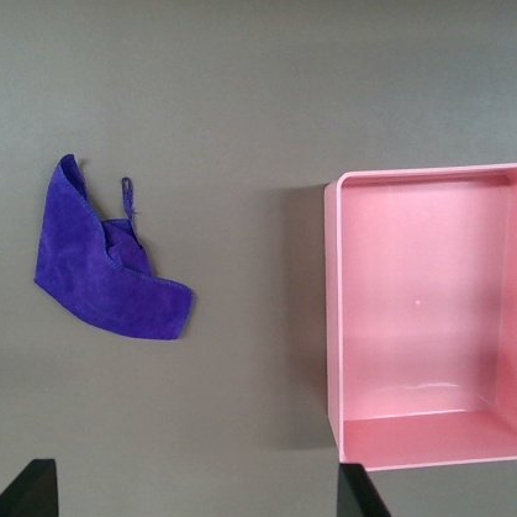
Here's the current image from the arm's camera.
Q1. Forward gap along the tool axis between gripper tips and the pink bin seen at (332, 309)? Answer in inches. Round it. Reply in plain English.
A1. Along the gripper's pointing direction, the pink bin seen at (332, 309) lies ahead of the fingertips by 15 inches.

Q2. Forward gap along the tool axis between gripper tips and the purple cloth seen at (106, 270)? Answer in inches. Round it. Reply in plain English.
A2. Along the gripper's pointing direction, the purple cloth seen at (106, 270) lies ahead of the fingertips by 15 inches.

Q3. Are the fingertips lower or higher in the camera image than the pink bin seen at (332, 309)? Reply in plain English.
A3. The fingertips are lower in the camera image.

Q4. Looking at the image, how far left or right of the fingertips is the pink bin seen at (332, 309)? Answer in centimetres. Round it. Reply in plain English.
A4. The off-center distance of the pink bin seen at (332, 309) from the gripper centerline is 12 centimetres right.

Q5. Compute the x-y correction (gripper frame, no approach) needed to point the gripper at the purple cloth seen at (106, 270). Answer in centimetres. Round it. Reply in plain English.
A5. Aligning the claw with the purple cloth seen at (106, 270) in the end effector's frame takes 13 centimetres left and 5 centimetres up.

